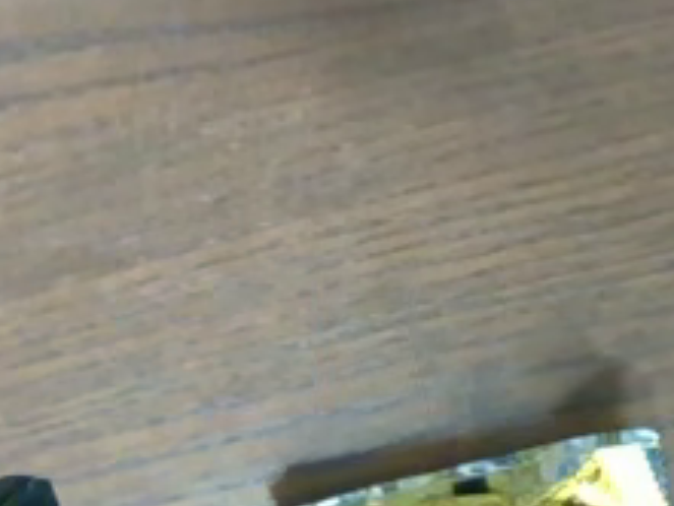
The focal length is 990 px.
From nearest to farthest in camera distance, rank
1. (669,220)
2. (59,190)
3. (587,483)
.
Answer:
(587,483)
(669,220)
(59,190)

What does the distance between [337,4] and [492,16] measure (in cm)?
4.8

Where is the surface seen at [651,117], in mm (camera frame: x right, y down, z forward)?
(97, -42, 293)

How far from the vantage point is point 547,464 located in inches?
11.31

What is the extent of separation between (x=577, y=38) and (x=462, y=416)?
12.1 centimetres

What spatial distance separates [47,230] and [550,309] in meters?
0.152

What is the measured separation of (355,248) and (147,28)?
0.307 feet

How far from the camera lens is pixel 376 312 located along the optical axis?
29.9 centimetres

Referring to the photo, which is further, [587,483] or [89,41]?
[89,41]

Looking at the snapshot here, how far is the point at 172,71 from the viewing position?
0.312m

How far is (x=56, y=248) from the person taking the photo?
12.30 inches

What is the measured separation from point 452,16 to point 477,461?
5.31 inches

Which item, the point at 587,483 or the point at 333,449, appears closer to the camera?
the point at 587,483

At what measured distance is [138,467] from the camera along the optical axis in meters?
0.304

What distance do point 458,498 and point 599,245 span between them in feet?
0.277

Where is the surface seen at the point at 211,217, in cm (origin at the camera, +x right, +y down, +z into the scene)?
(-3.6, -1.1, 30.7)

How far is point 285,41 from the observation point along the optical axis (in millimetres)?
309

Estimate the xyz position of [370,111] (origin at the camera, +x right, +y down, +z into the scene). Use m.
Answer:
(0.011, -0.043, 0.304)

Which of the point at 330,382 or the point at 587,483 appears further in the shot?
the point at 330,382

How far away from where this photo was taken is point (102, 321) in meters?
0.309

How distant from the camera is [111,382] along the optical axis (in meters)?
0.307

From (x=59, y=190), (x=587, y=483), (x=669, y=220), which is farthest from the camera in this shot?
(x=59, y=190)

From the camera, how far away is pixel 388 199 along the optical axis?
0.989 ft
